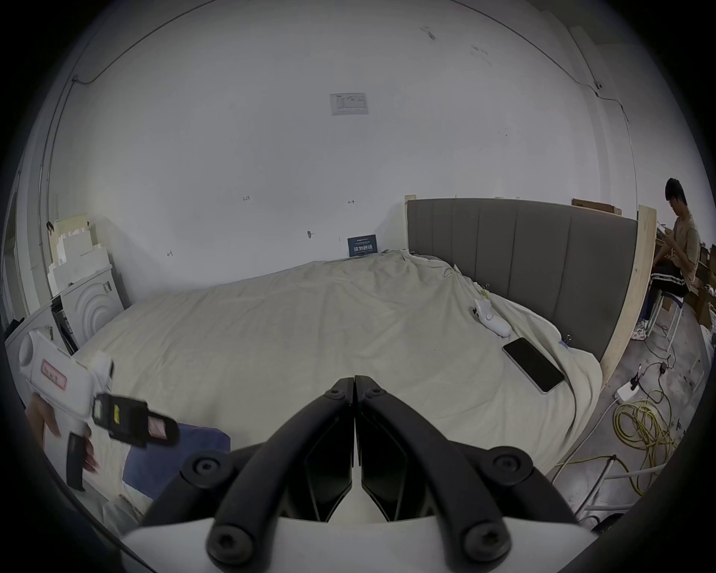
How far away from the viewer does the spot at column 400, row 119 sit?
~104.5 cm.

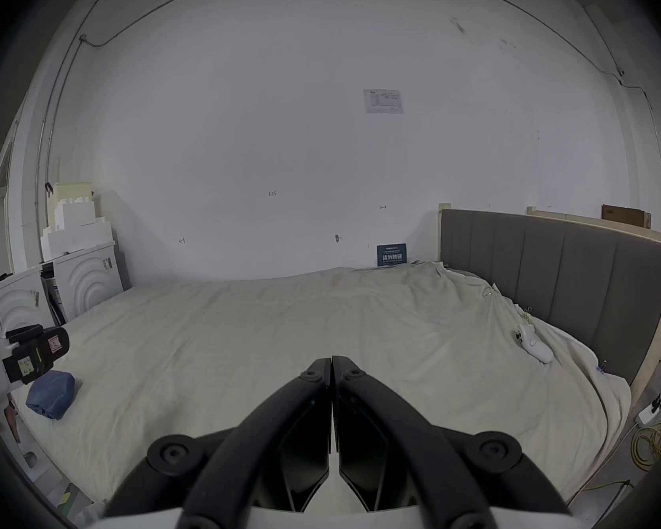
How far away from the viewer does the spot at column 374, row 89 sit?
~103.4 cm.

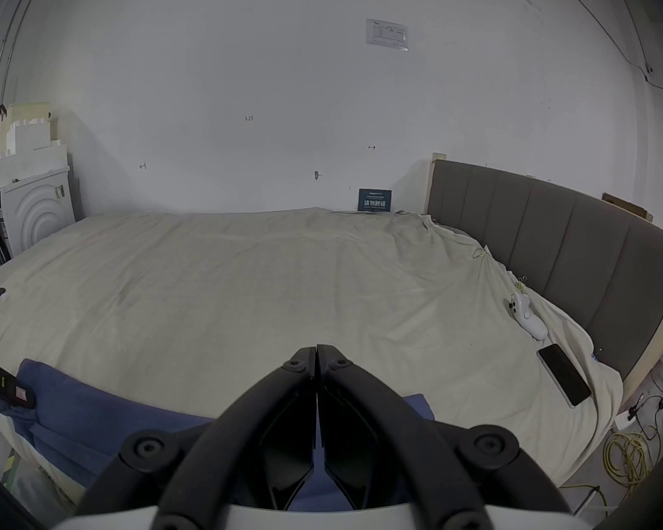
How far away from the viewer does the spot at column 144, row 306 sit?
~41.3 cm.

